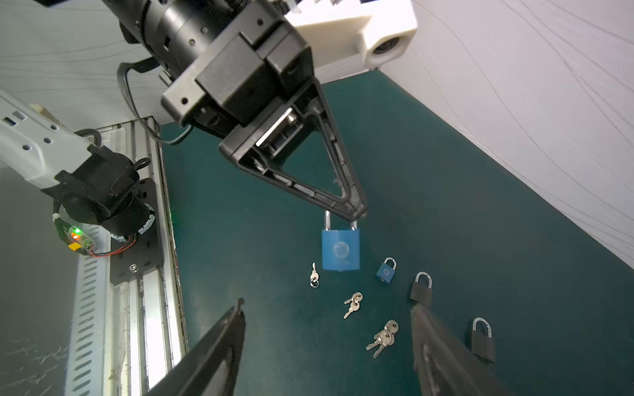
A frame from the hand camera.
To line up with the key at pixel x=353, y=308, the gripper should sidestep right.
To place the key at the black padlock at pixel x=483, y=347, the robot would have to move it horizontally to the right in the image.
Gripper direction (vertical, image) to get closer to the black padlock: down.
